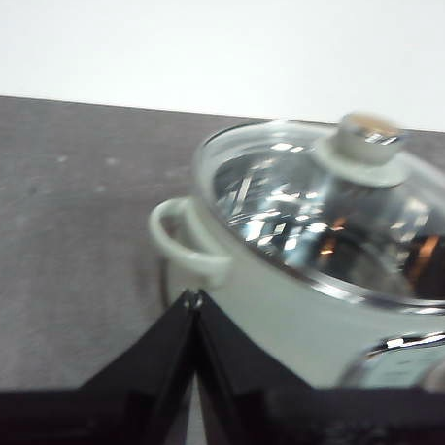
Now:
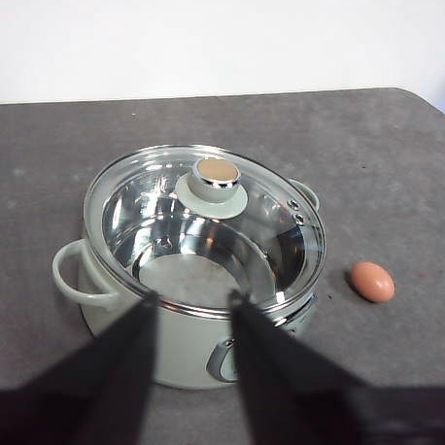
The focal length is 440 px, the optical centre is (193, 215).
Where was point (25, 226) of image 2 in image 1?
[111, 211]
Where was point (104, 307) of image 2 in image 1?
[208, 277]
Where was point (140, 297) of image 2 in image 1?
[261, 266]
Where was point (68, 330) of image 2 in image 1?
[147, 325]
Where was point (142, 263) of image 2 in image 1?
hidden
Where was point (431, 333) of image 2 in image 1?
out of view
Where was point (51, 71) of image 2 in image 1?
[156, 76]
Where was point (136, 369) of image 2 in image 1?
on the gripper
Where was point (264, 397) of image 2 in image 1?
on the gripper
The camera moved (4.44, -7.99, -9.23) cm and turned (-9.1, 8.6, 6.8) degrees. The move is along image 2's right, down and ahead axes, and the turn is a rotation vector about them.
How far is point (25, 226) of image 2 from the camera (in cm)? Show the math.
Same point in image 1: (111, 211)
Lens distortion: small
Without the rotation = (111, 211) rotated by (9.1, -8.6, -6.8) degrees = (34, 153)
Shift in y = 153 - 226 = -73 px
Pixels from centre = 153 - 215 = -62 px
Depth = (focal length * move down - pixels from centre * move ahead) / shift = (440 * (-7.99) - (-62) * (-9.23)) / (-73) = (-3515.6 - 572.26) / (-73) = -4087.86 / (-73) = 56.0 cm
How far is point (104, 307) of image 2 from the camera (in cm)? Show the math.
Same point in image 1: (208, 277)
Lens distortion: small
Without the rotation = (208, 277) rotated by (9.1, -8.6, -6.8) degrees = (145, 209)
Shift in y = 209 - 307 = -98 px
Pixels from centre = 209 - 215 = -6 px
Depth = (focal length * move down - pixels from centre * move ahead) / shift = (440 * (-7.99) - (-6) * (-9.23)) / (-98) = (-3515.6 - 55.38) / (-98) = -3570.98 / (-98) = 36.4 cm
